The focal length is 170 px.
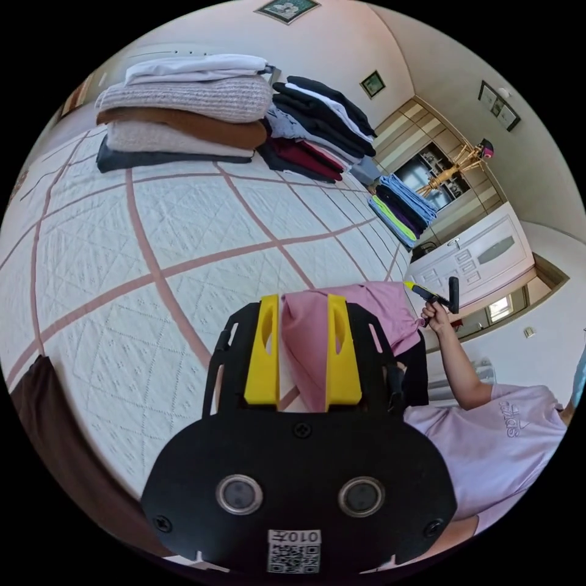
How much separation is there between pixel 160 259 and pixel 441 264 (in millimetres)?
2953

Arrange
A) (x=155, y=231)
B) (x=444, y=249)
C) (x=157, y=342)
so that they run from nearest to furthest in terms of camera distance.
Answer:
(x=157, y=342) < (x=155, y=231) < (x=444, y=249)

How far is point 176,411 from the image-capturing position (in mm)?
125

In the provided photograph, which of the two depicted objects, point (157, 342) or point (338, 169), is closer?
point (157, 342)

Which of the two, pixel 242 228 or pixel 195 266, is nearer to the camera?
pixel 195 266

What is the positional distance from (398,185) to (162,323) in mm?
1219

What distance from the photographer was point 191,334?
0.171 m

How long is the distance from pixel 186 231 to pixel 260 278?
0.456 ft

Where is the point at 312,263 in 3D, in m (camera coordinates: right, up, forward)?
(0.037, 0.072, 0.342)

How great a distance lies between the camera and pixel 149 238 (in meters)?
0.180

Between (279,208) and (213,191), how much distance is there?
0.153m

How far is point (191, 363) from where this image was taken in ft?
0.516

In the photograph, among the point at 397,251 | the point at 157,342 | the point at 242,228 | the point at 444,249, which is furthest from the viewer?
the point at 444,249

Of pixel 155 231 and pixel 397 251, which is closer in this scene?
pixel 155 231

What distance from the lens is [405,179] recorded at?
2.807 meters

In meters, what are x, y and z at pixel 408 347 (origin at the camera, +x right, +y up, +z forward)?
(0.384, -0.163, 0.488)

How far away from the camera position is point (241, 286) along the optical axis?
0.235 metres

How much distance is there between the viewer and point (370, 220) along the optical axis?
76.1cm

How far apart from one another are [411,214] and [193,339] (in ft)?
3.911

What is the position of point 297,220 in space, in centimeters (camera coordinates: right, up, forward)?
(0.6, 18.6, 38.4)

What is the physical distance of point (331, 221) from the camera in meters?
0.483

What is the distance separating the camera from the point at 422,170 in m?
2.447

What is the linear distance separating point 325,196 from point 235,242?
0.468 meters
